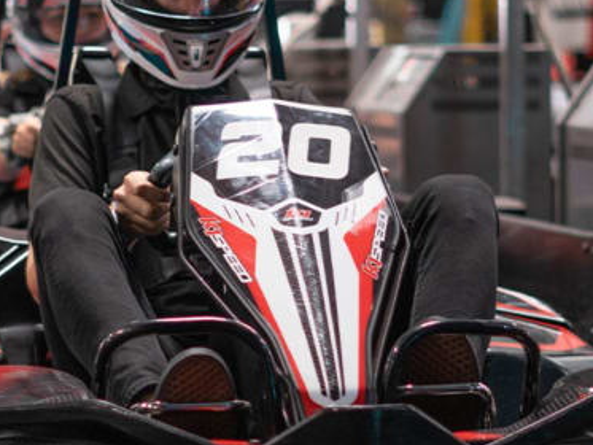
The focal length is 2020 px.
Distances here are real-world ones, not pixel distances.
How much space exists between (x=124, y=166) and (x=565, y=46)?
1647cm

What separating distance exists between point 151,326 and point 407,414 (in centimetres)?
40

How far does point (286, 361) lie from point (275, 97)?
97 cm

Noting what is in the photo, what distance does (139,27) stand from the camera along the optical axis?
138 inches

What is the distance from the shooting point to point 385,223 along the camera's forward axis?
303 cm

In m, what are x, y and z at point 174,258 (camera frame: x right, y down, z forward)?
(-0.20, 0.06, 3.26)

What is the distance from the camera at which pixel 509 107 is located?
20.6ft

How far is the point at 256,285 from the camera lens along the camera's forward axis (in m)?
2.85

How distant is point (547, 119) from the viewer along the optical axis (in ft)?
23.7

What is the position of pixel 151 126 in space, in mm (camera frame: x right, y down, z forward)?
(-255, -170, 3548)

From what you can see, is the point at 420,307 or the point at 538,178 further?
the point at 538,178

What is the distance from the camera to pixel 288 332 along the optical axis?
2769 mm

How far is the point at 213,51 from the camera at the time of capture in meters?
3.52

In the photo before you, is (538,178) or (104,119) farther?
(538,178)

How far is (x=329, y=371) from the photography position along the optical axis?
271cm

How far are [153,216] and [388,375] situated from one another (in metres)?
0.61

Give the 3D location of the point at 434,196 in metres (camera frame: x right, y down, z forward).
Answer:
(0.21, -0.04, 3.12)

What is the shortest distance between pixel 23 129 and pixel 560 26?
15709 mm

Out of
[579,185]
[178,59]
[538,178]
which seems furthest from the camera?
[538,178]

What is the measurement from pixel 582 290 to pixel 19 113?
1463 mm

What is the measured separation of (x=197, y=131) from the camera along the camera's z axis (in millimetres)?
3121

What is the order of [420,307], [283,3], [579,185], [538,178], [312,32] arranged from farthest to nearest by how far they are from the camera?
1. [283,3]
2. [312,32]
3. [538,178]
4. [579,185]
5. [420,307]

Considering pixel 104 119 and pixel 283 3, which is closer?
pixel 104 119
